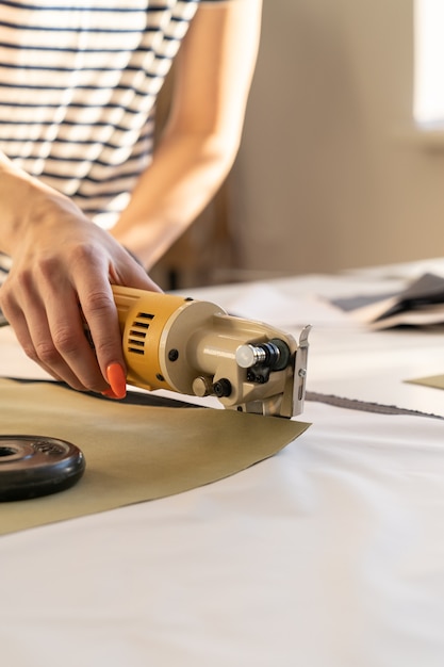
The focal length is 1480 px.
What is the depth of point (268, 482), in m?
0.790
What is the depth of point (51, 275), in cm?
89.9
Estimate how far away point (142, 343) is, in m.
0.869
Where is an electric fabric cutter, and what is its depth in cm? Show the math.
Location: (211, 354)
Edge pixels: (119, 320), (305, 386)
Size in the image = sqrt((305 - 119)**2 + (386 - 320)**2) = 197 px
Real size ~ 11.5 cm
Distance = focal length * real size / size in the image = 1480 * 11.5 / 197 = 86.4 cm
